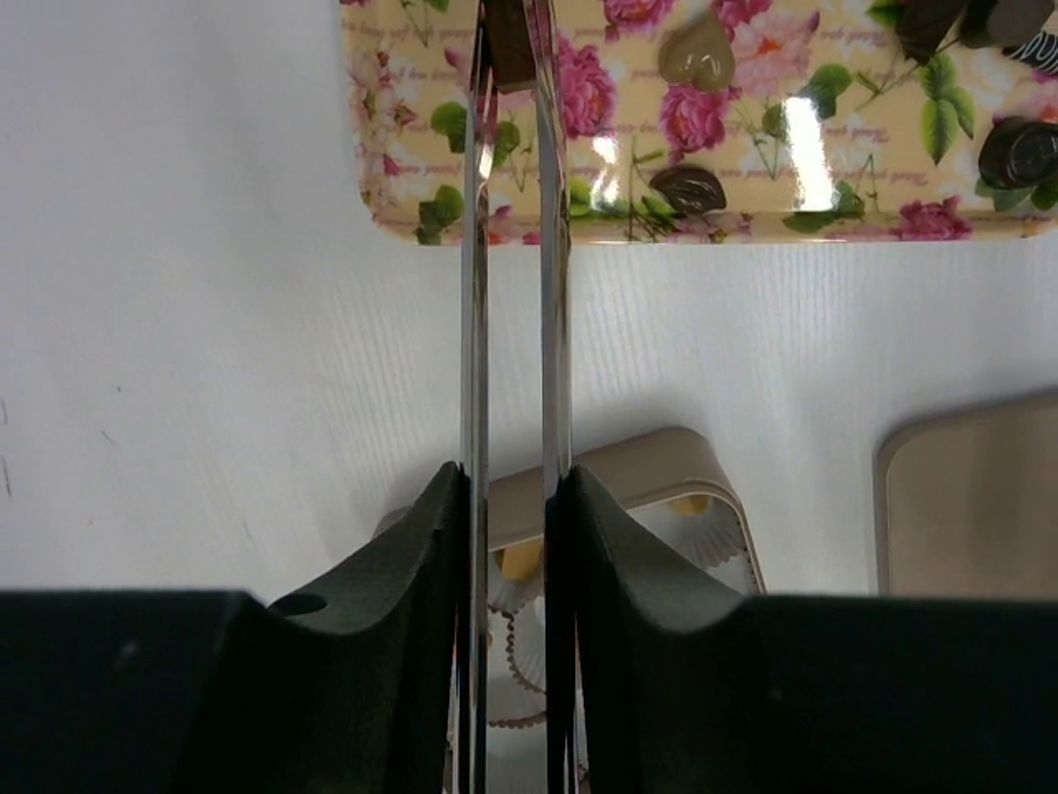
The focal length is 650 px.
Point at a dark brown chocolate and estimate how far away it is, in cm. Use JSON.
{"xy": [691, 191], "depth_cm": 26.5}
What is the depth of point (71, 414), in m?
0.323
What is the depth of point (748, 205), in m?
0.276
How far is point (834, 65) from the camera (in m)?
0.254
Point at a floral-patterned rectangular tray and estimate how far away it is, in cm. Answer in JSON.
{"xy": [835, 139], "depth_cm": 26.4}
